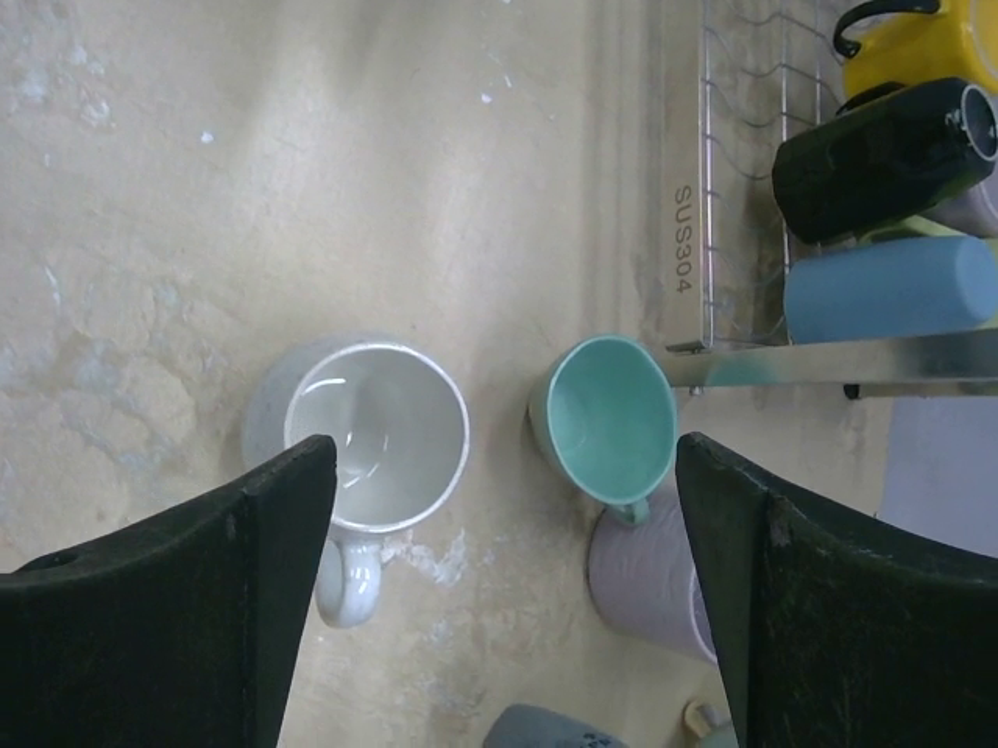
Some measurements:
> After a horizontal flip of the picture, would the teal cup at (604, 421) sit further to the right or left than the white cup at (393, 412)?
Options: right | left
left
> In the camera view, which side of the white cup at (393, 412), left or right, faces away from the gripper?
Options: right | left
left
